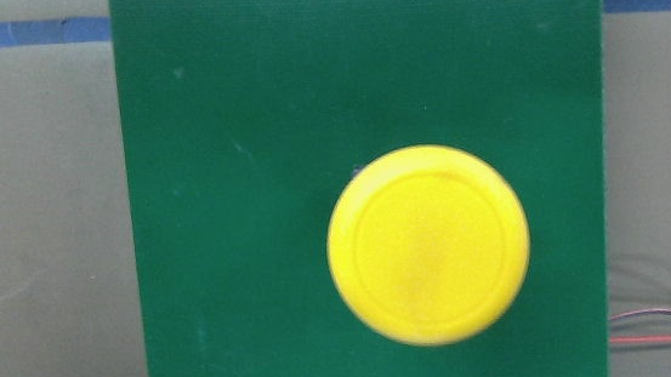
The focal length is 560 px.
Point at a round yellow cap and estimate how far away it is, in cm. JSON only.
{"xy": [427, 245], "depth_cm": 14.2}
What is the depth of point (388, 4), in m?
0.17
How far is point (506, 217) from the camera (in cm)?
14.3
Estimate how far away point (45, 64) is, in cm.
24.1
